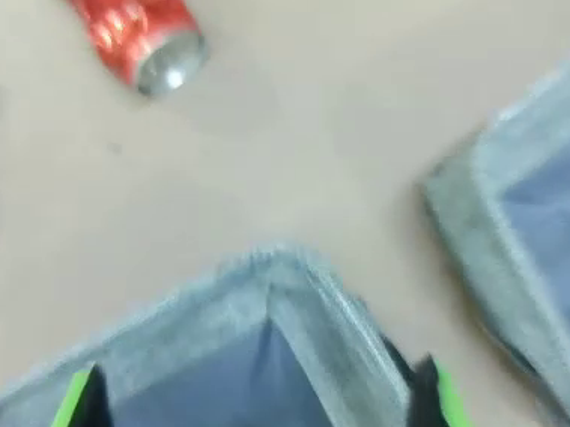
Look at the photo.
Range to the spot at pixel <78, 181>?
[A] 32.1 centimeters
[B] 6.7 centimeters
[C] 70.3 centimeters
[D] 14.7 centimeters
A
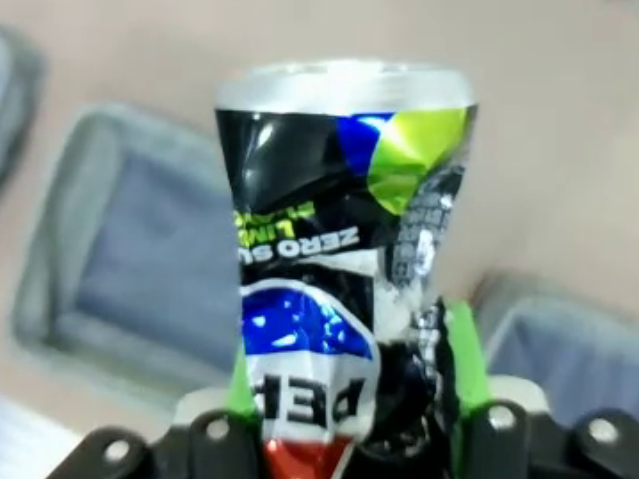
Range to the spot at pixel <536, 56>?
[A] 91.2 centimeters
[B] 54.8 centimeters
B
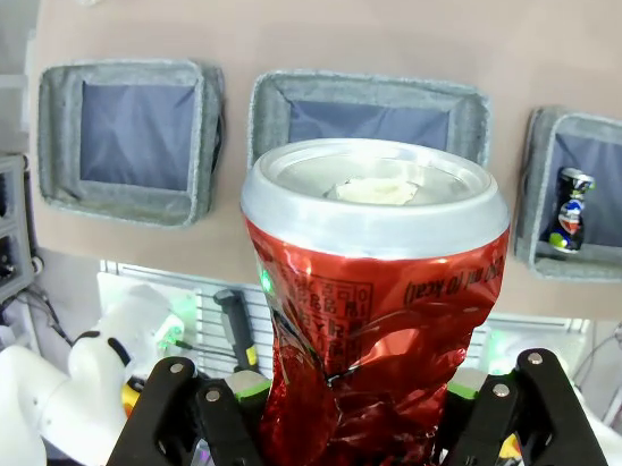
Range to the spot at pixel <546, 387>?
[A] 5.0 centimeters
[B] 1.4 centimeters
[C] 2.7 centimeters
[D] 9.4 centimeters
D
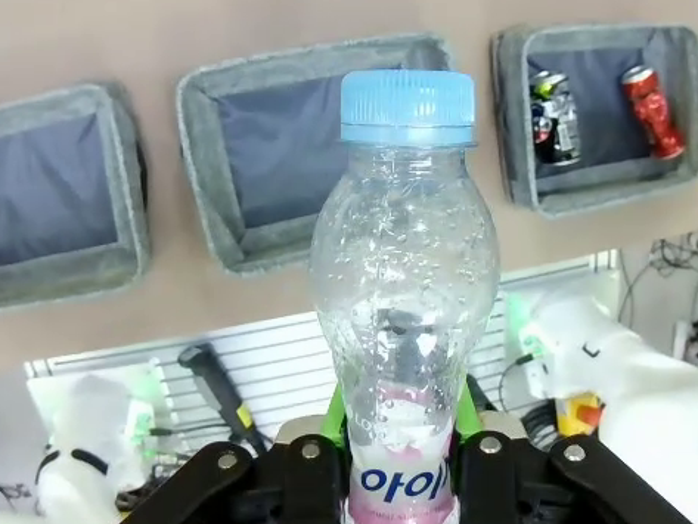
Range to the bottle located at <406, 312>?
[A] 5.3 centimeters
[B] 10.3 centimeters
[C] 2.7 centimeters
B
